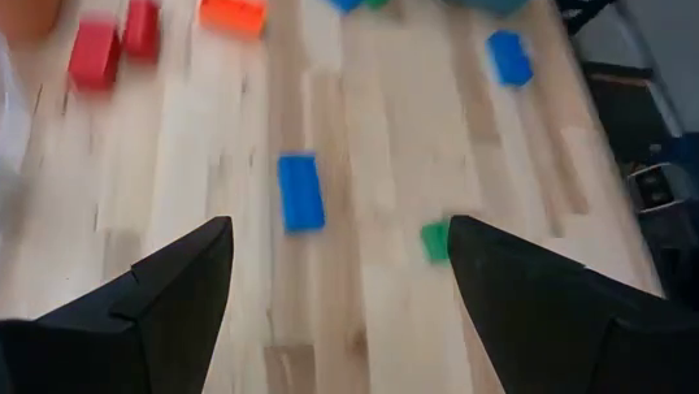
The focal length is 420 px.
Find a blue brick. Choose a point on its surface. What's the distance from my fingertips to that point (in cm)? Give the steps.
Where the fingertips would meet: at (340, 238), depth ≈ 11.0 cm
Blue brick: at (300, 191), depth ≈ 35.5 cm
Forward = object depth - fingertip depth = 35.5 - 11.0 = 24.5 cm
Right of the fingertips ≈ -1.1 cm
Down from the fingertips ≈ 0.4 cm
Total distance = sqrt(forward^2 + right^2 + down^2) = sqrt(24.5^2 + (-1.1)^2 + 0.4^2) = 24.5 cm
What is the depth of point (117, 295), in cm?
6.5
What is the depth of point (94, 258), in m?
0.31
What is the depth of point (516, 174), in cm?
44.0
